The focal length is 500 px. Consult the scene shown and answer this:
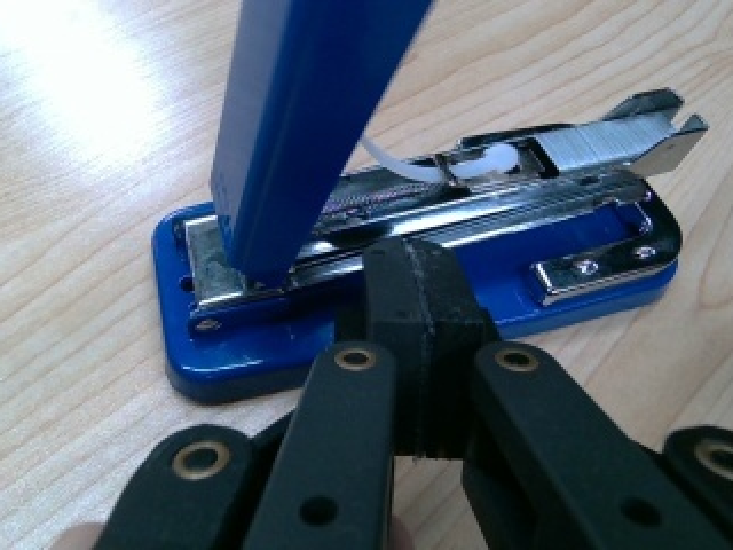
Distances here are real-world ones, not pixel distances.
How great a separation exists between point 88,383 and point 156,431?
0.020 m

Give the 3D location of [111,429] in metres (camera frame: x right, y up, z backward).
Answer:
(-0.053, -0.032, -0.102)

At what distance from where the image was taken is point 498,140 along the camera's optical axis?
122 millimetres

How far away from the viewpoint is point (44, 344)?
111mm

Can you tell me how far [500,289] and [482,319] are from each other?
44 mm

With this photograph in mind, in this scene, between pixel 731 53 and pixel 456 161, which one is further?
pixel 731 53

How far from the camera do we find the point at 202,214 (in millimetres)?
119

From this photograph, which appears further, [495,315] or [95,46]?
[95,46]

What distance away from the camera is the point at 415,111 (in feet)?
0.566

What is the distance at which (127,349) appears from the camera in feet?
0.368

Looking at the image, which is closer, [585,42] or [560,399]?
[560,399]

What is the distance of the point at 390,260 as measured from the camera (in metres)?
0.091

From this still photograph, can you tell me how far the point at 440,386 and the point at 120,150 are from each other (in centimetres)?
12.4

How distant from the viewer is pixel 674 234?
5.11 inches

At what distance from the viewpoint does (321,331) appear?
0.108 m

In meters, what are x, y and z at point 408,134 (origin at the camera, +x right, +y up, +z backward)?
(0.014, 0.047, -0.165)

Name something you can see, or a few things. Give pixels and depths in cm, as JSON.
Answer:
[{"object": "metal magazine", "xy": [557, 147], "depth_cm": 11.7}]
